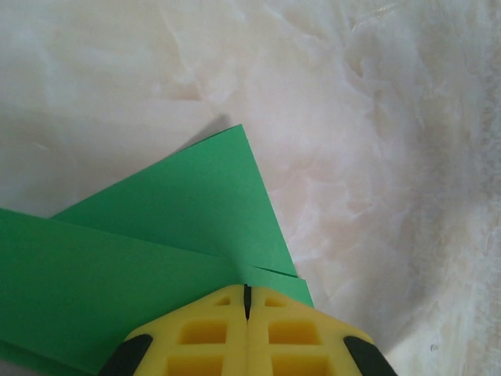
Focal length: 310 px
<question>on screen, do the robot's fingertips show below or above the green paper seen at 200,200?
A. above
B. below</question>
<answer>B</answer>
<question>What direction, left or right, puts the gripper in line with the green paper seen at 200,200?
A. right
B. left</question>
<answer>B</answer>
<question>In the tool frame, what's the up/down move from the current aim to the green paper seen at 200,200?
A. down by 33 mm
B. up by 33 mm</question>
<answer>B</answer>
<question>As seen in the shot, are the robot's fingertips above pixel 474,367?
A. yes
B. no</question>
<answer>A</answer>
